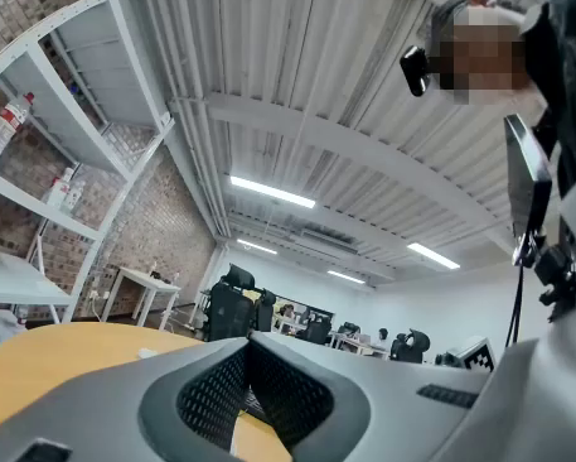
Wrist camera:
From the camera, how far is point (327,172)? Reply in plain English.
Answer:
Point (327,172) appears at a camera distance of 263cm.
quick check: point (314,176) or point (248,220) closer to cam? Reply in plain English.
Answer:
For point (314,176) versus point (248,220), closer to the camera is point (314,176).
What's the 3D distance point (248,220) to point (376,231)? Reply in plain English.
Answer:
distance from point (248,220) to point (376,231) is roughly 275cm
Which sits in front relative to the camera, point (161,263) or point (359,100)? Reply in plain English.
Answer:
Weighing point (161,263) against point (359,100) for camera distance, the nearer is point (359,100).
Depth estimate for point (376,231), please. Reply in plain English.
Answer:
In this image, the depth of point (376,231) is roughly 357cm.
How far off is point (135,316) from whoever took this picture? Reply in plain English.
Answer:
The distance between the lens and point (135,316) is 196cm.
